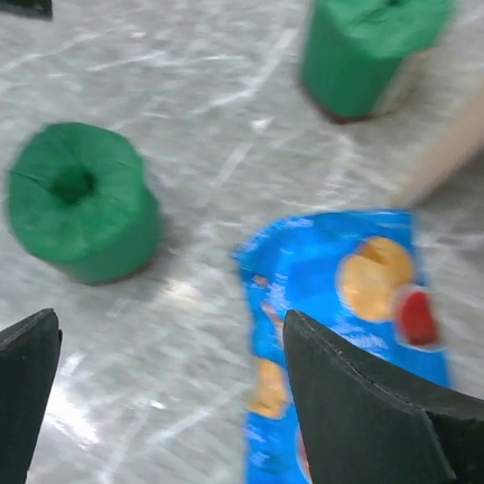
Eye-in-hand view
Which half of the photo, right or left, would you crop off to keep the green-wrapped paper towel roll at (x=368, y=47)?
Left
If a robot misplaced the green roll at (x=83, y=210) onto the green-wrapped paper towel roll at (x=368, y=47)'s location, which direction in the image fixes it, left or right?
Left
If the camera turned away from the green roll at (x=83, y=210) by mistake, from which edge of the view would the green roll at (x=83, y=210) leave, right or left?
Left
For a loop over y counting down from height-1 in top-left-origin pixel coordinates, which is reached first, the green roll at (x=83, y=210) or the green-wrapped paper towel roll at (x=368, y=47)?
The green roll
